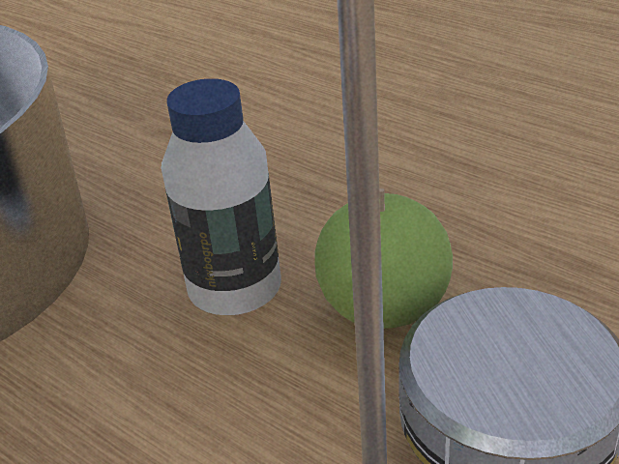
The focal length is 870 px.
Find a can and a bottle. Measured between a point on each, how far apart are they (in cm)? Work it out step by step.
Can: at (510, 382), depth ≈ 31.3 cm
Bottle: at (220, 200), depth ≈ 36.2 cm
Gap across the image ≈ 12.8 cm
Depth gap = 36.2 − 31.3 = 4.9 cm
Distance = √(gap across the image² + depth gap²) = √(12.8² + 4.9²) = 13.7 cm
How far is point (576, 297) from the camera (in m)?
0.395
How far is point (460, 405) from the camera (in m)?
0.306
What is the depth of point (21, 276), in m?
0.394
